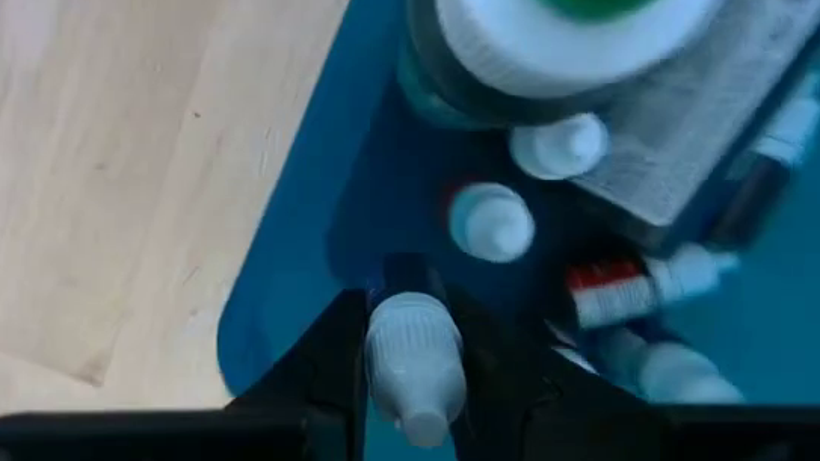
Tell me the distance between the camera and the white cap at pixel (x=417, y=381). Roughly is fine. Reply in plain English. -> 0.07 metres from the camera.
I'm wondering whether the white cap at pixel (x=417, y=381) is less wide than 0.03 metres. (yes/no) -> Yes.
